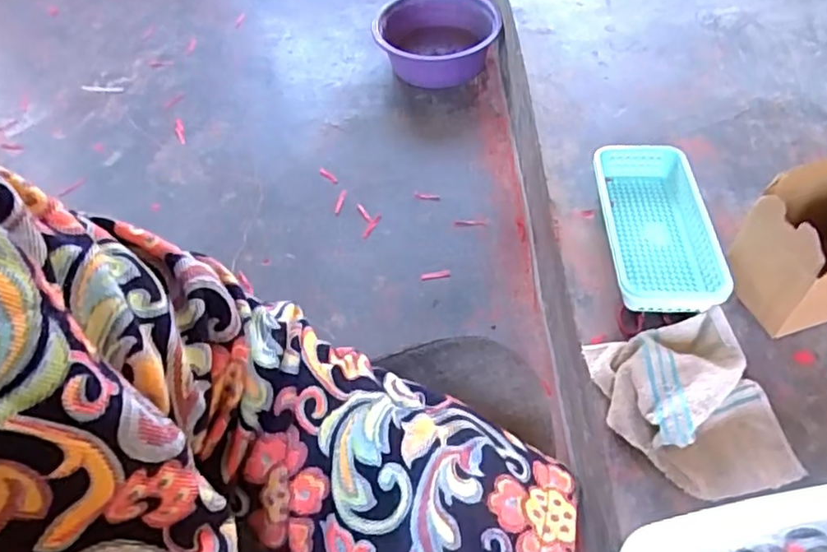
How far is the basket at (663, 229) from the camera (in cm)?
78.3
